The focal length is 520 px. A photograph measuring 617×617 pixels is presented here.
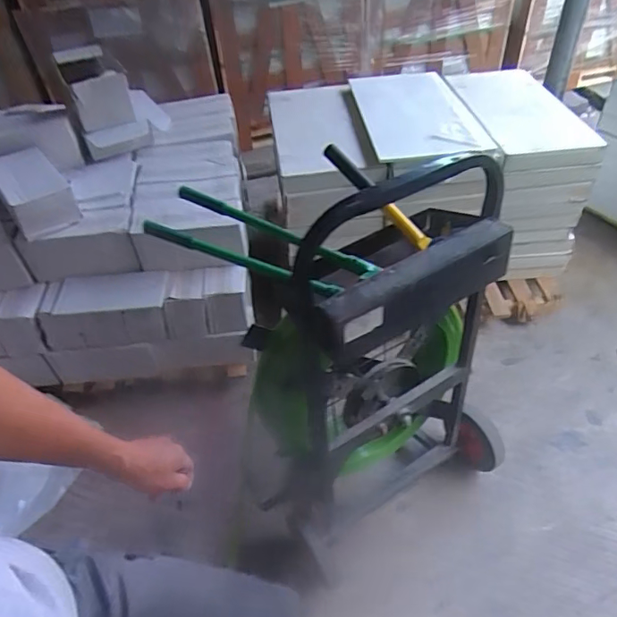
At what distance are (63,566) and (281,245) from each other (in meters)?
1.429

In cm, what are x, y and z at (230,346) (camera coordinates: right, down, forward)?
(-25.8, 12.5, 170.7)

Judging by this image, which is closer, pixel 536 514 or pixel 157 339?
pixel 536 514

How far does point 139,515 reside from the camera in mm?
1519

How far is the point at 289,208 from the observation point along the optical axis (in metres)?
1.659

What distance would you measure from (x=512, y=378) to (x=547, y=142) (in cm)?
85.2

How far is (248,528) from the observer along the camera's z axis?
58.75 inches

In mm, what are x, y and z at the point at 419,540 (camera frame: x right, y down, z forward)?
(295, 614, 1371)

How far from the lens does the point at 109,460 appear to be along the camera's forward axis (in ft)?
1.953

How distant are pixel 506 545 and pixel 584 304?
1007mm

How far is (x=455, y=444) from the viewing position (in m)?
1.450

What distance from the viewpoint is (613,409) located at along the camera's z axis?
165.0cm

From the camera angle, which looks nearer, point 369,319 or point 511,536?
point 369,319

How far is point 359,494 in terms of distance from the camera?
56.60 inches

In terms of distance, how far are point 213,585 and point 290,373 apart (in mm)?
525

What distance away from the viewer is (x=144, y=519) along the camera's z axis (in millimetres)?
1509

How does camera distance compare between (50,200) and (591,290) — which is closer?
(50,200)

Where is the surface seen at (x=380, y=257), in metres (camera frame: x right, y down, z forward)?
(0.138, -0.097, 0.991)

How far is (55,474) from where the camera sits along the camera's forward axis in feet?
5.465

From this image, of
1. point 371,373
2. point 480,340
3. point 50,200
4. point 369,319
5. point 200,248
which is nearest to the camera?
point 369,319

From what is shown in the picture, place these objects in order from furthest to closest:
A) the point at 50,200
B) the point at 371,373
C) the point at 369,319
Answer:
the point at 50,200 > the point at 371,373 > the point at 369,319

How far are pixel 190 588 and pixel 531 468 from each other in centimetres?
122.9

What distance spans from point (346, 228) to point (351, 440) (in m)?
0.463
